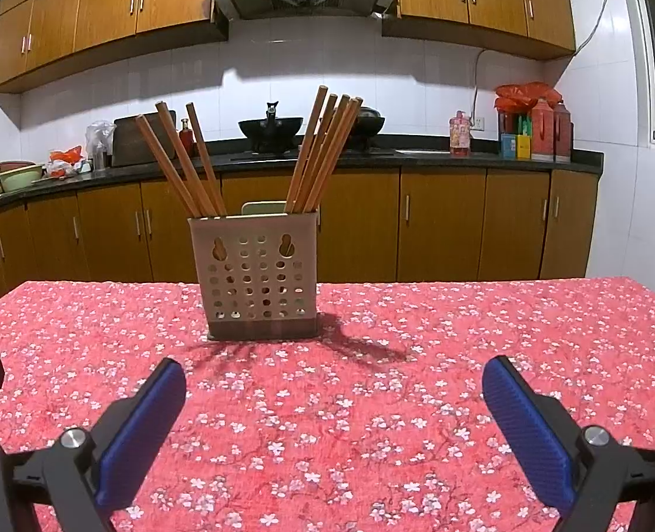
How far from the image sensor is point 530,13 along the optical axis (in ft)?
4.570

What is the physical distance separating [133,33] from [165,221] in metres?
1.018

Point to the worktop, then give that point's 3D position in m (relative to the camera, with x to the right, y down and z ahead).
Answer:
(543, 349), at (0.247, 0.097, 0.354)

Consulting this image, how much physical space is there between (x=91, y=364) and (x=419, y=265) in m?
1.468

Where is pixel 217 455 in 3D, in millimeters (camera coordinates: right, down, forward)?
(-83, 143, 236)

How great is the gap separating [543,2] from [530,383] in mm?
2193

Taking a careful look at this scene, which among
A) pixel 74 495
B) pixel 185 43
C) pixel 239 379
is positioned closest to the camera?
pixel 74 495

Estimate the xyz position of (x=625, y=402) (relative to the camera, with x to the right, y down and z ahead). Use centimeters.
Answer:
(29.0, 13.5, 24.3)

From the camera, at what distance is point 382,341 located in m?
0.396

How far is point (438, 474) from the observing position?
21.5 centimetres

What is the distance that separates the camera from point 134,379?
1.037 feet

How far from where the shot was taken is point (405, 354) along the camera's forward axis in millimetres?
367

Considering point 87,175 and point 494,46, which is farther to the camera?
point 494,46

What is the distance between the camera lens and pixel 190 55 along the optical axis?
1737 mm

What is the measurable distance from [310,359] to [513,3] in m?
2.094

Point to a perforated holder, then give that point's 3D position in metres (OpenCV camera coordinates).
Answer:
(259, 276), at (-0.071, 0.011, 0.375)

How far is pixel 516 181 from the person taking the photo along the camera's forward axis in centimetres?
150.9

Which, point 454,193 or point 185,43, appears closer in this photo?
point 454,193

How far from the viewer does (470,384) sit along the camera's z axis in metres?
0.309
